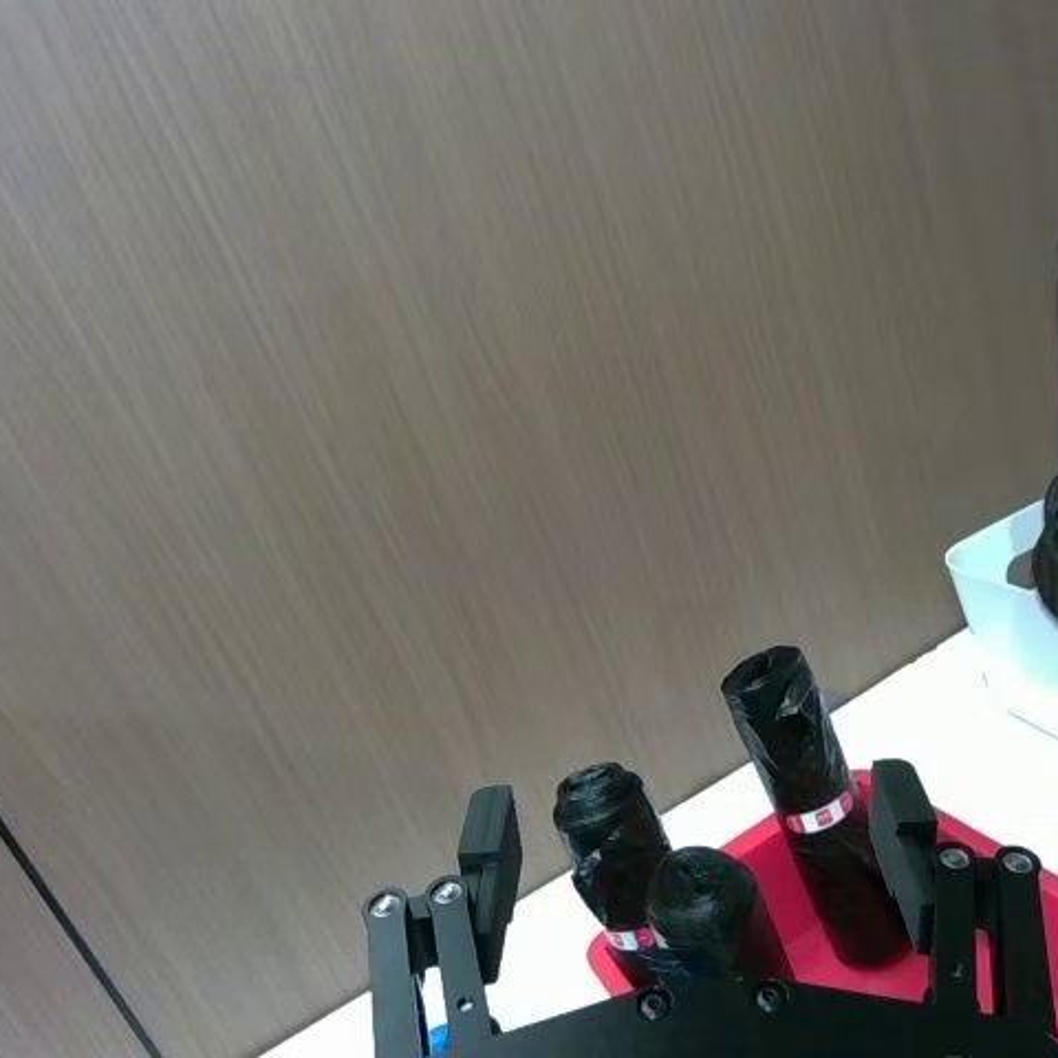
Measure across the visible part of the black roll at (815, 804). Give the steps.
Physical span ≈ 16.3 cm
Endpoints: (756, 655), (879, 962)
Span in pixels = √((879 - 756)² + (962 - 655)²) = 331 px
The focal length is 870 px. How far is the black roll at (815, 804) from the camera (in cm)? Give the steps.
Depth = focal length × physical span / span in pixels = 870 × 16.3 / 331 = 42.8 cm
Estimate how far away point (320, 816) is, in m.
0.510
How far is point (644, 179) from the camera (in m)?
0.546
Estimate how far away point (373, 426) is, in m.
0.497
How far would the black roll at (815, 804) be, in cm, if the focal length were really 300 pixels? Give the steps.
Depth = focal length × physical span / span in pixels = 300 × 16.3 / 331 = 14.8 cm
